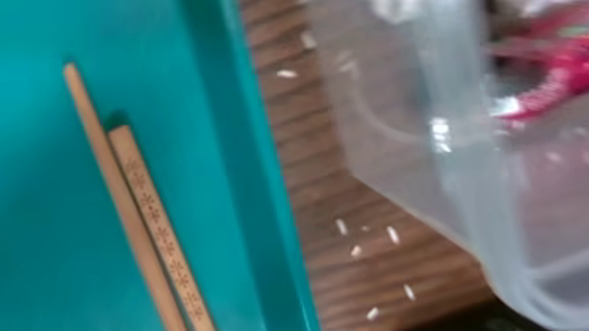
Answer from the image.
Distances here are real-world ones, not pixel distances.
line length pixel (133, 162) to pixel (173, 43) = 1.7 in
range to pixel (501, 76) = 7.5 in
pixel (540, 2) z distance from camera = 6.5 in
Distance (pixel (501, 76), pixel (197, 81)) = 4.2 in
